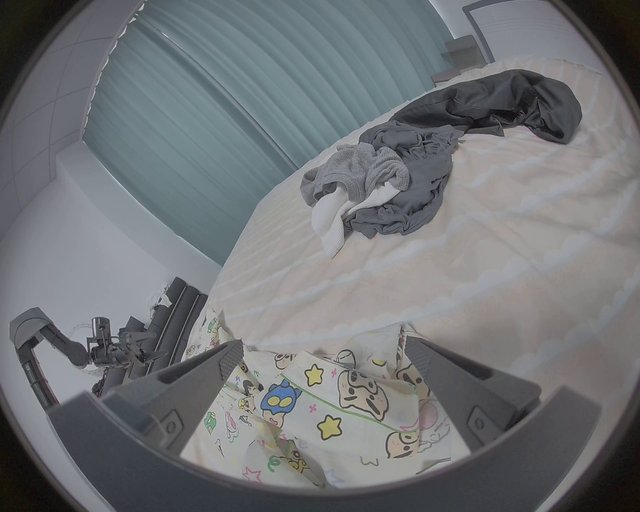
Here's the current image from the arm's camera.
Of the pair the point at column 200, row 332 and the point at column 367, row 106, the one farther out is the point at column 367, row 106.
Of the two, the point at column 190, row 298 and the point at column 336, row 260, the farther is the point at column 190, row 298.
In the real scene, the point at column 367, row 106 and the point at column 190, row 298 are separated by 2499 millimetres, point to point.
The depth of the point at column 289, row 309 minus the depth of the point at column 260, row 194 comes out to -1221 millimetres.
